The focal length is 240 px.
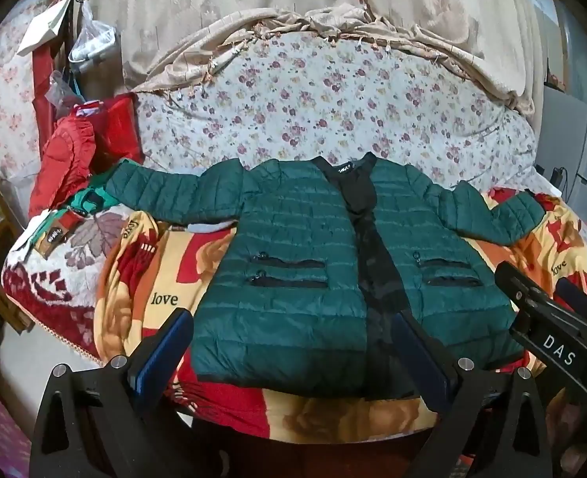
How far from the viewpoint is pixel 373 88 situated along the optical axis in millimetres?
640

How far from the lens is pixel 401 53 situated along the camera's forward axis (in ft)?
1.874

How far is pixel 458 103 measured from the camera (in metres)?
0.605

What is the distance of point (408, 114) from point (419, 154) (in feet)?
0.448

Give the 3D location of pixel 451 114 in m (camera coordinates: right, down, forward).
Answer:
(0.543, -0.433, 0.624)

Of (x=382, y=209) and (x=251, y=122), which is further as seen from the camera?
(x=251, y=122)

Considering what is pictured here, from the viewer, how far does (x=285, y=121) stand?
69.9 cm

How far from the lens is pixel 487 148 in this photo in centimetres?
63.7

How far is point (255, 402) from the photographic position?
24.2 centimetres

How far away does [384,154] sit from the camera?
689 mm

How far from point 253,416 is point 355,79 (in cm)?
86.3

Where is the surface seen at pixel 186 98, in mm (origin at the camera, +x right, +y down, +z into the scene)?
(-371, -496, 689)

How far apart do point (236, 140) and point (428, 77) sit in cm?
69.1

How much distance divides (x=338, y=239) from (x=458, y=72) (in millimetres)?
753

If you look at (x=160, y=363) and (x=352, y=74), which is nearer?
(x=160, y=363)

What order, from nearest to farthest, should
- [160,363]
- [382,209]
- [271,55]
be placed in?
[160,363] < [382,209] < [271,55]

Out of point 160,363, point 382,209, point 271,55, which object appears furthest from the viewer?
point 271,55

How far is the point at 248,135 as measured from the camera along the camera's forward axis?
720 mm

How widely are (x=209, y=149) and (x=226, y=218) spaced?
1.214ft

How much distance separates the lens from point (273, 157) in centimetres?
72.9

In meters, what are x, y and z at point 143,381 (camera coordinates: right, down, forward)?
(-0.050, 0.047, 0.059)

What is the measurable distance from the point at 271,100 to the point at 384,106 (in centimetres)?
36.1
